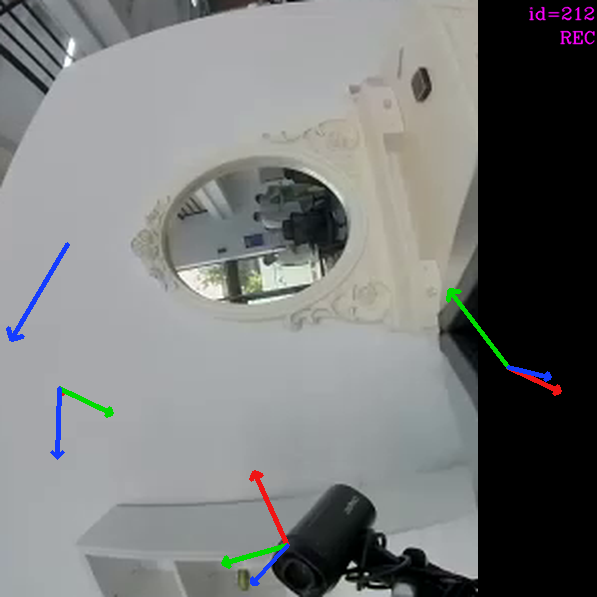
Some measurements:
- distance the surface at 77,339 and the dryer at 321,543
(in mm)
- 1024 millimeters
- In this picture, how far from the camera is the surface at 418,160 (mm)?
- 725 millimeters
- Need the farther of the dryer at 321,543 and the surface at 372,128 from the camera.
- the surface at 372,128
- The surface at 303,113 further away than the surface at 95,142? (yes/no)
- no
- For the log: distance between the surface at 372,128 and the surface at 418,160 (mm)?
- 181 millimeters
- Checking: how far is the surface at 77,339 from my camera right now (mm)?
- 1021 millimeters
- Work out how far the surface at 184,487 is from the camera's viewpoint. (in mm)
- 920 millimeters
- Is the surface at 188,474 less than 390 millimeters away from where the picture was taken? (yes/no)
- no
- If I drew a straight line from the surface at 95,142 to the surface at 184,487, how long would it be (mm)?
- 1269 millimeters
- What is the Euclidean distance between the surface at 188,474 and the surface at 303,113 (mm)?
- 1249 millimeters
